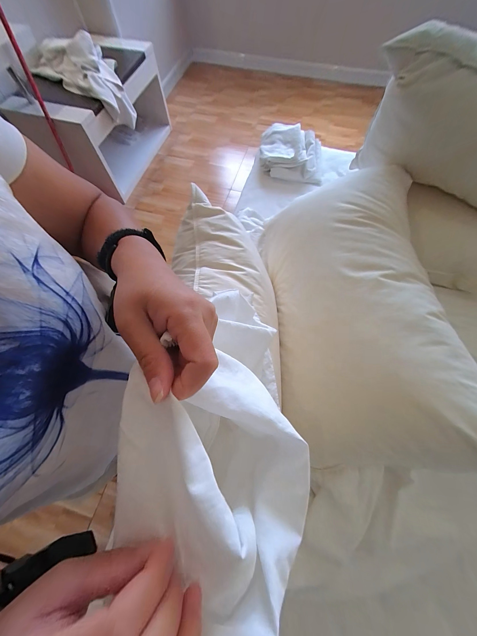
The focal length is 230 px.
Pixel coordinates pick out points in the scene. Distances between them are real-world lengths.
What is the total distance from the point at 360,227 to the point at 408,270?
0.14m

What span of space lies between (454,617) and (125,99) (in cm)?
206.9

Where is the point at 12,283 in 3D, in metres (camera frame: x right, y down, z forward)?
(-0.142, -0.022, 0.143)

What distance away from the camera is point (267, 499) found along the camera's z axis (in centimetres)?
18.1

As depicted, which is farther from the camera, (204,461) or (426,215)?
(426,215)

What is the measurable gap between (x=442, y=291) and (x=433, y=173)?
1.048 ft

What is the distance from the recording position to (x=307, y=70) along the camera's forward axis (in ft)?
6.25

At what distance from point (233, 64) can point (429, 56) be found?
2177 mm

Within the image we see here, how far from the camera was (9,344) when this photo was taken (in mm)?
142

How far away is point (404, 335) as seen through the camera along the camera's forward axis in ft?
1.27

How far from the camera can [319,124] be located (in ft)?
6.67

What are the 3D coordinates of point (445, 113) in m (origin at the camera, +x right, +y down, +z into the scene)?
(0.475, -0.469, 0.520)

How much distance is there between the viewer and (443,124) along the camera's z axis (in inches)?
20.82

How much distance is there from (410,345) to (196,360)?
400mm

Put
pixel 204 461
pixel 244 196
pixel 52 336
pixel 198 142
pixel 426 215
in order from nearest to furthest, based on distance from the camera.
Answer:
pixel 204 461 → pixel 52 336 → pixel 426 215 → pixel 244 196 → pixel 198 142

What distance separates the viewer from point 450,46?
47.7cm

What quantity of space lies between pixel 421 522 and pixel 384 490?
9.5cm

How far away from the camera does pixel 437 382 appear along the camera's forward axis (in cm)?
35.2

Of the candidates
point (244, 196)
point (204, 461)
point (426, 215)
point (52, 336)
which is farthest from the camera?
point (244, 196)

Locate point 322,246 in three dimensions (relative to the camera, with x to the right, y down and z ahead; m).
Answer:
(0.201, -0.172, 0.545)

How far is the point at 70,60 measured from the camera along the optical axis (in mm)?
1032

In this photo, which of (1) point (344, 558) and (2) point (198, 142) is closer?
(1) point (344, 558)
